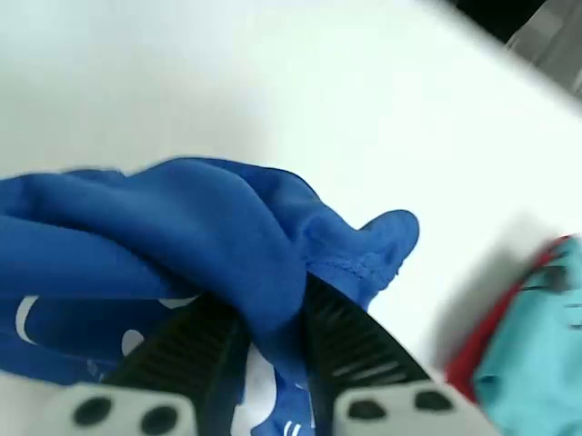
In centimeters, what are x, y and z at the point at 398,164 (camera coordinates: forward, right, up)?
(29.1, 7.0, 3.8)

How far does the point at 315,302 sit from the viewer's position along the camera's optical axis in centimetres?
11.5

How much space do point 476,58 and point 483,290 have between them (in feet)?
0.555

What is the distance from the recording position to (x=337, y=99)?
289 mm

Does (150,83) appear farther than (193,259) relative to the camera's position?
Yes

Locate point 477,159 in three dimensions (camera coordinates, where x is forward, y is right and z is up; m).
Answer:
(0.298, 0.129, 0.043)

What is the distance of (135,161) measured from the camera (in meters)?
0.263

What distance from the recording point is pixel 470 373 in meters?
0.260

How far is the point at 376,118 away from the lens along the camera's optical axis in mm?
292

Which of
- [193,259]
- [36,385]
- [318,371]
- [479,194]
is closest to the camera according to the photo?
[318,371]

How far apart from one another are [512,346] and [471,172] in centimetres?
12.2

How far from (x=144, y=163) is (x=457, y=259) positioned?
0.222 metres

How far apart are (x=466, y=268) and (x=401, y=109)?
0.400ft

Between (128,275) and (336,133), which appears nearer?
(128,275)

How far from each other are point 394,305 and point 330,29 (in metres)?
0.199

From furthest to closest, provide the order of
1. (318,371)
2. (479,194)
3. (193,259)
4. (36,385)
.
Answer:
(479,194) > (36,385) > (193,259) > (318,371)

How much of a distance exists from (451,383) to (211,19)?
288mm

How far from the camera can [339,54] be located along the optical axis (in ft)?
0.955

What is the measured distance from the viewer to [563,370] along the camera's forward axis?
240 millimetres

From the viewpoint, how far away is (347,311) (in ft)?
0.361

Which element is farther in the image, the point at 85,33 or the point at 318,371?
the point at 85,33

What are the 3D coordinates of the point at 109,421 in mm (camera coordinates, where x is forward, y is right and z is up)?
(69, -32, -34)

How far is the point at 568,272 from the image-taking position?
0.252m
